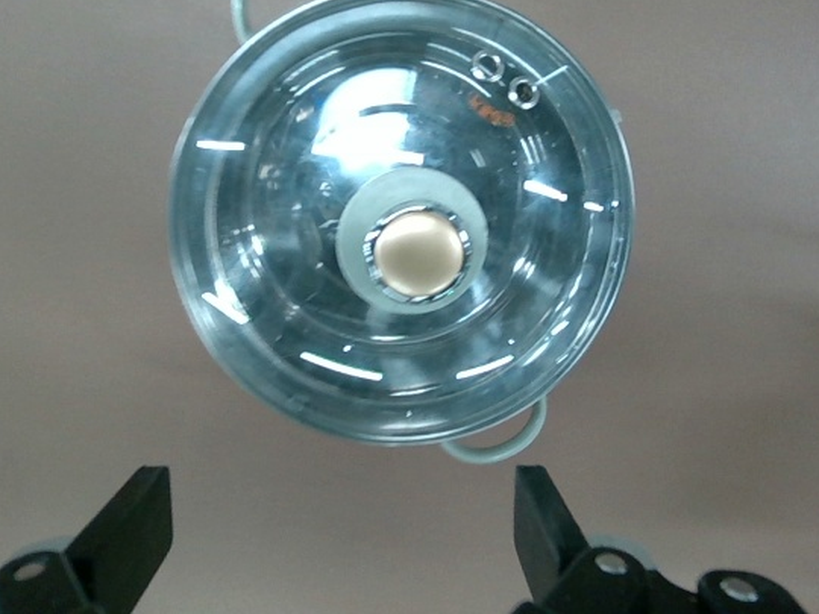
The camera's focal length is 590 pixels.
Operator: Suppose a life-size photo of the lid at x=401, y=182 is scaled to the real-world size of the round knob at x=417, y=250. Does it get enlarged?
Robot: no
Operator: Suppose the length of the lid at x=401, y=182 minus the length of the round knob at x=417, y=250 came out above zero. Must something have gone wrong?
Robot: no
